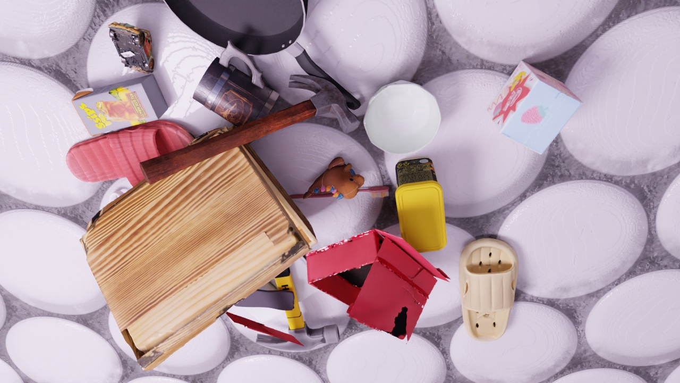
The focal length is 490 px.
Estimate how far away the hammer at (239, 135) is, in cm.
67.4
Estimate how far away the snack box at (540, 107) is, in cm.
72.7
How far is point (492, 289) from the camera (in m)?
0.902
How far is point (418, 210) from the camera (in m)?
0.784
